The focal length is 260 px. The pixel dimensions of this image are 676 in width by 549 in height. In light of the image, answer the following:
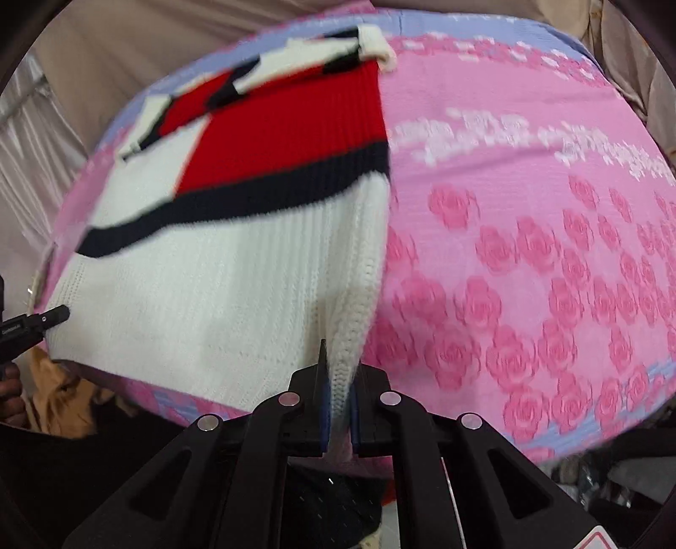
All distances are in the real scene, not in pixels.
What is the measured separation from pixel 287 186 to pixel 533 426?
221 millimetres

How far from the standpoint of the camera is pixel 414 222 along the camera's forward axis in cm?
14.8

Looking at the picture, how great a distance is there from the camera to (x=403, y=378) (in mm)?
122

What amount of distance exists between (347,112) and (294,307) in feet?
0.596

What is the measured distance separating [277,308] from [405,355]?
76 mm

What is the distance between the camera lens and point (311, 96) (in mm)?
224

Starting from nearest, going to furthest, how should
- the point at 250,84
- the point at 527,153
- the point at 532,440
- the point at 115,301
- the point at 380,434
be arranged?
the point at 380,434 → the point at 532,440 → the point at 527,153 → the point at 115,301 → the point at 250,84

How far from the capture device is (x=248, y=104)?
237 mm

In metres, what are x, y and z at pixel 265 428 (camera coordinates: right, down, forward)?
(-0.020, 0.039, 0.065)

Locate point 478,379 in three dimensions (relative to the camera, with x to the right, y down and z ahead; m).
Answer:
(0.070, 0.046, 0.112)

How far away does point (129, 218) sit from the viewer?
0.224 m

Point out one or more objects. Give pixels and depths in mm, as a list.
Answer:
- sheet (528,254): 124 mm
- sweater (211,275): 172 mm

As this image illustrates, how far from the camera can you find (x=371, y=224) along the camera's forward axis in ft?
0.443

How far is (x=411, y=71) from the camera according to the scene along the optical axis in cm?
21.8

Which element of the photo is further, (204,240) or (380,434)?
(204,240)

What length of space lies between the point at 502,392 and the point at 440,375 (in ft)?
0.118

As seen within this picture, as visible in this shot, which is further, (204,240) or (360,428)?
(204,240)

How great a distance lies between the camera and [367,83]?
212mm
